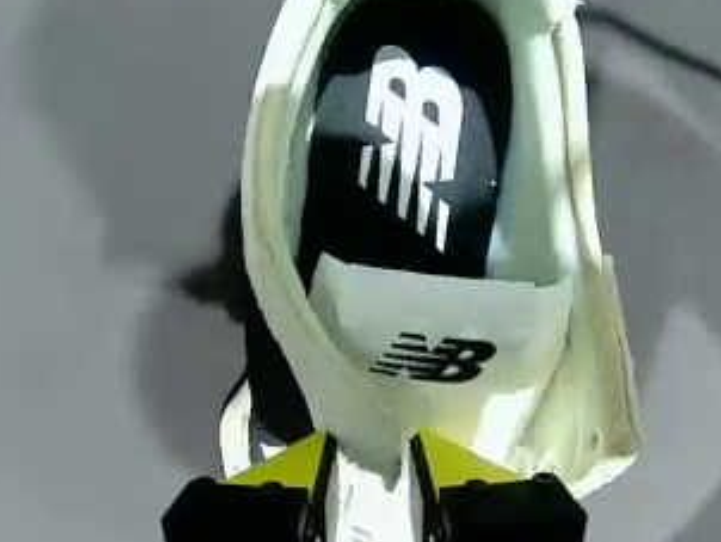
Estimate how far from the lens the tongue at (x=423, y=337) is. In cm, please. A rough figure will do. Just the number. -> 11
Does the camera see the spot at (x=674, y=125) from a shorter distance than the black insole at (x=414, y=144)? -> No.
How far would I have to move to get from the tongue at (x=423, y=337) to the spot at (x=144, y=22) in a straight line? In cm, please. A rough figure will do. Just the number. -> 16
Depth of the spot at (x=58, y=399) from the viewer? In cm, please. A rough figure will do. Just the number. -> 19
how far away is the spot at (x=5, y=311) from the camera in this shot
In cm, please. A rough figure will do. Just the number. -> 18
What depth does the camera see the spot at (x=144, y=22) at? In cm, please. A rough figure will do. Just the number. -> 17
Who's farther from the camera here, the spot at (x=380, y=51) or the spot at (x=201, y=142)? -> spot at (x=201, y=142)
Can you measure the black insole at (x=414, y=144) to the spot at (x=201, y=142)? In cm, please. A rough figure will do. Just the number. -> 9
